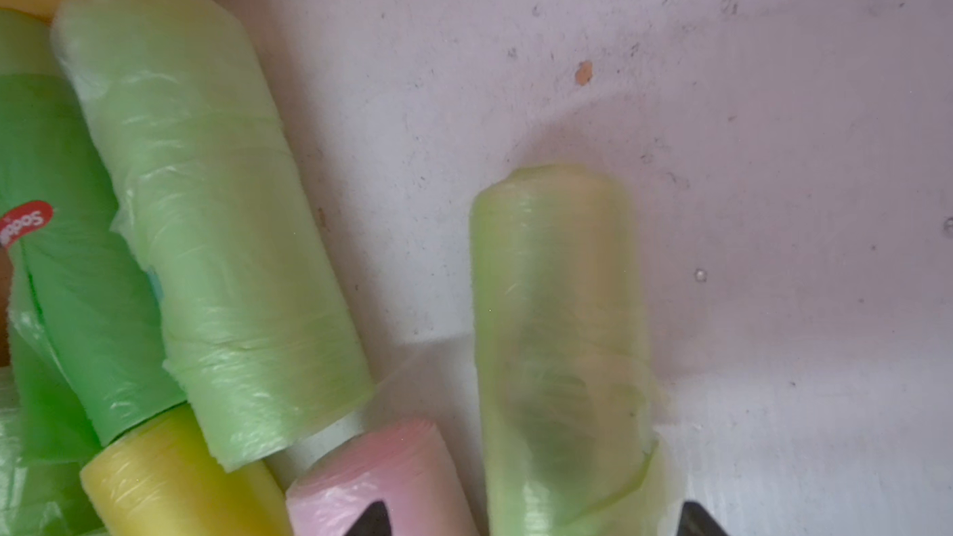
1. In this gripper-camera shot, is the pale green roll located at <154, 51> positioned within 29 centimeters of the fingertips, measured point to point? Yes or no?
yes
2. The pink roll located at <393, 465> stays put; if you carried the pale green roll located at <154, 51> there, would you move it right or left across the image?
right
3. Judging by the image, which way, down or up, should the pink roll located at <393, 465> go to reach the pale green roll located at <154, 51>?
up
